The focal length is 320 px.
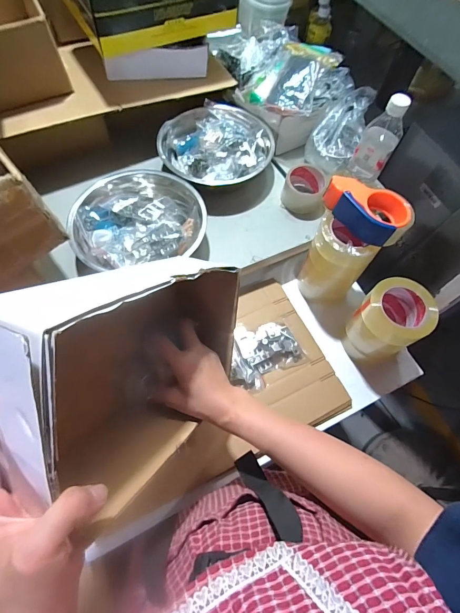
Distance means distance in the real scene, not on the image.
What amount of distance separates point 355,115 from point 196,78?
36.9 cm

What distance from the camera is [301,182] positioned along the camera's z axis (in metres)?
0.748

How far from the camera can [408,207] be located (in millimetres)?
526

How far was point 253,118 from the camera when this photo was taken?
75.0 cm

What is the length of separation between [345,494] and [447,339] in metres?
1.165

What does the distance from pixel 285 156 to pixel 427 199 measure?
1.222 feet

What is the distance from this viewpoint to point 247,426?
39.6cm

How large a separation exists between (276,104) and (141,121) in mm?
325

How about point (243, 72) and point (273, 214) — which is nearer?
point (273, 214)

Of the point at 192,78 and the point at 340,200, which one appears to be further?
the point at 192,78

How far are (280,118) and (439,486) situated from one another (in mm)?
1306

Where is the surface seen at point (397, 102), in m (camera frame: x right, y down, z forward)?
(0.277, -0.338, 0.531)

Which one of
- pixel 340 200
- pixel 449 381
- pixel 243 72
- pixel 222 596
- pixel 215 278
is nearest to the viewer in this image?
pixel 222 596

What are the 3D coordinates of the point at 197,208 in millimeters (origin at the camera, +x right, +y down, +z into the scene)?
(-64, -191, 626)

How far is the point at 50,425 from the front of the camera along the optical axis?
0.208 meters

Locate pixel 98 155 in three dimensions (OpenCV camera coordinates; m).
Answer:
(-0.320, -0.369, 0.782)

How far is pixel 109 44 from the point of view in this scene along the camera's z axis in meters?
0.610

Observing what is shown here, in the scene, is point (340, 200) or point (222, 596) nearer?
point (222, 596)

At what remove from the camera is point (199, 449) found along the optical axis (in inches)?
22.54

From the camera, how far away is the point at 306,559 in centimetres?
24.5

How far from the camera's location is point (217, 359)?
0.441 metres

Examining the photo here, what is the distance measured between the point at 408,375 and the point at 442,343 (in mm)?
754

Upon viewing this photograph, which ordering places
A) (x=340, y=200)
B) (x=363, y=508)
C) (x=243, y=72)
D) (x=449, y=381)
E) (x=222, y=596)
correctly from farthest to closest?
1. (x=449, y=381)
2. (x=243, y=72)
3. (x=340, y=200)
4. (x=363, y=508)
5. (x=222, y=596)
